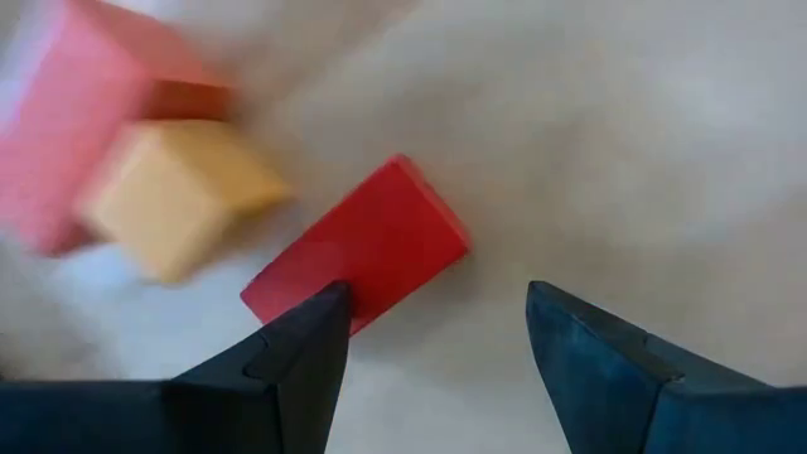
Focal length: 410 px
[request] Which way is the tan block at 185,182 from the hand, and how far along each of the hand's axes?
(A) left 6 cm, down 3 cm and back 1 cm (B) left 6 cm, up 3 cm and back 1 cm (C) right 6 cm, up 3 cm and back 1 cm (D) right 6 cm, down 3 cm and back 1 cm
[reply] (B)
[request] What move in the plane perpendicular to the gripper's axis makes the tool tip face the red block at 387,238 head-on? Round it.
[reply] Left 1 cm and up 2 cm.
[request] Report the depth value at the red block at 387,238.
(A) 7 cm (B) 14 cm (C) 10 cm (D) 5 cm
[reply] (C)
